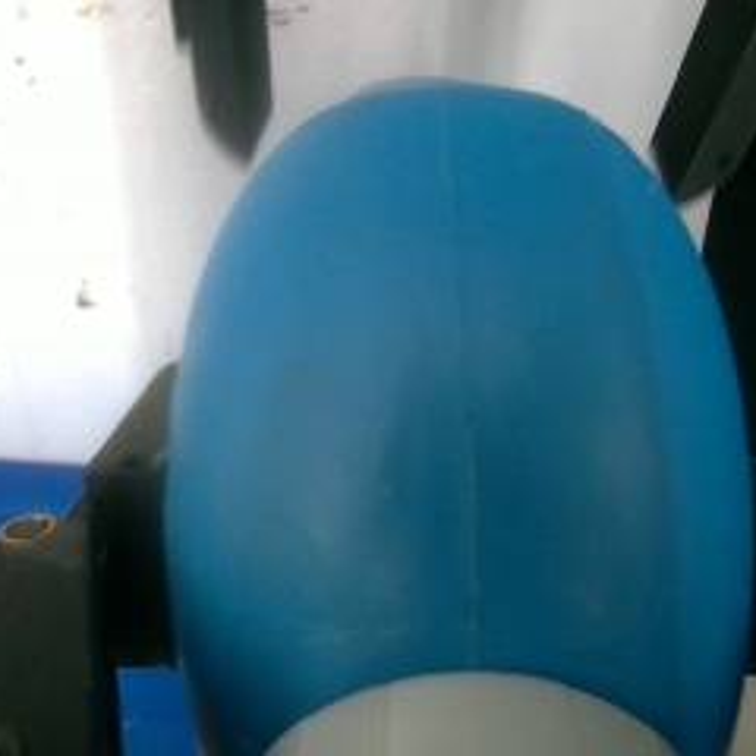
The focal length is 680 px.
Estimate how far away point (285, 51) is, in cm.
24.8
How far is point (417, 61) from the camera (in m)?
0.245
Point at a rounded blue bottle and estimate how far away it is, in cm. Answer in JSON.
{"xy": [458, 426], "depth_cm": 6.3}
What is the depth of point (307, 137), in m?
0.081
